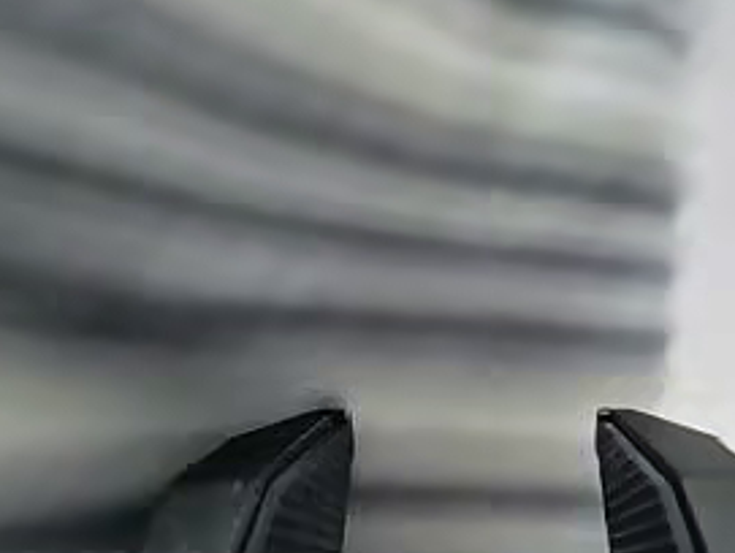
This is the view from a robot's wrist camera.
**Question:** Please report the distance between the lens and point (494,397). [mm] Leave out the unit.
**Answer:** 111

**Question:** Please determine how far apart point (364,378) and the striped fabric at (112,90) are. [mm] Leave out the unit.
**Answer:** 40

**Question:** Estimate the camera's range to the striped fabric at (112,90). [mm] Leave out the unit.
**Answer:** 88

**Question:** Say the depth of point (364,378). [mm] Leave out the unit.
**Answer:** 100

